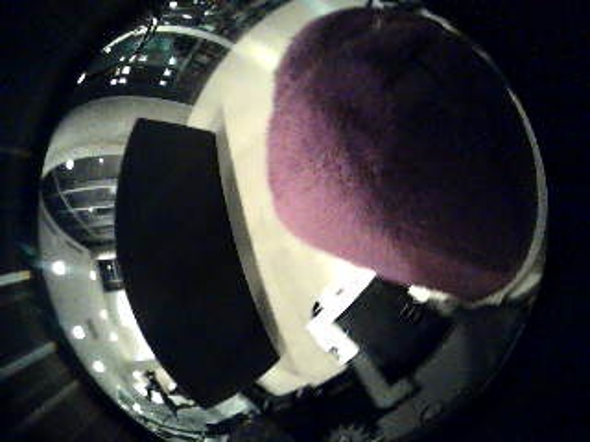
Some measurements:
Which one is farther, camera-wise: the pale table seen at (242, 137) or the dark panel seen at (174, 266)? The pale table.
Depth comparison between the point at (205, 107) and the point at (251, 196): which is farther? The point at (205, 107).
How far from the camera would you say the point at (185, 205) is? ~135 millimeters.
